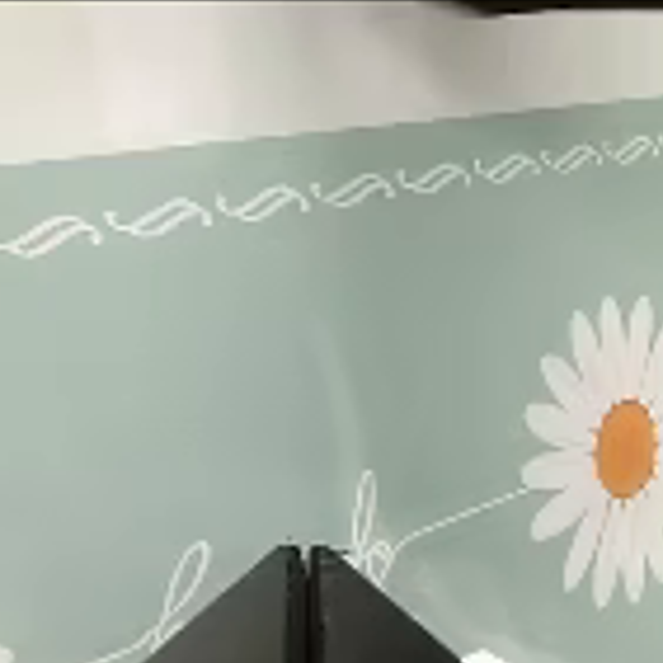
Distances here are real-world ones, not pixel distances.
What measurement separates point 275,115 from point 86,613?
153 mm

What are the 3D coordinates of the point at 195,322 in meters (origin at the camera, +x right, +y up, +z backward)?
(-0.039, 0.003, -0.321)

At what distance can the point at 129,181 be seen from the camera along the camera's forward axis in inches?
12.12

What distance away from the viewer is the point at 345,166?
13.96 inches

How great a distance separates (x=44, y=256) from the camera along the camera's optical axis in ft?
0.961

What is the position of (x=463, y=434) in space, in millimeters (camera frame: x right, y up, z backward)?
(45, -36, -389)

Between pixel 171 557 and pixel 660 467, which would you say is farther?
pixel 660 467

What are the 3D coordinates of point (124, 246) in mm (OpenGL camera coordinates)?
(-56, 23, -307)

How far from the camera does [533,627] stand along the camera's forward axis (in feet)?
1.359

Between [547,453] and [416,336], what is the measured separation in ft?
0.263

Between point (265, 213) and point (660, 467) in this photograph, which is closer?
point (265, 213)

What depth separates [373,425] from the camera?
36.3cm

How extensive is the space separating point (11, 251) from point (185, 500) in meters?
0.085

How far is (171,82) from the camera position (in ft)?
1.035

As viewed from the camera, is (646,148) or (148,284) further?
(646,148)

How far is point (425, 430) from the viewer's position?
37.8cm

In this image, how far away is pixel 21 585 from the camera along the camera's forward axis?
0.945 ft

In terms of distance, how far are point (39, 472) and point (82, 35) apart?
0.375 ft

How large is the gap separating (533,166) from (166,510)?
0.608ft

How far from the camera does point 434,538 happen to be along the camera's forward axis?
0.381 m

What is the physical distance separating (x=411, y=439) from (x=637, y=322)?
0.126m
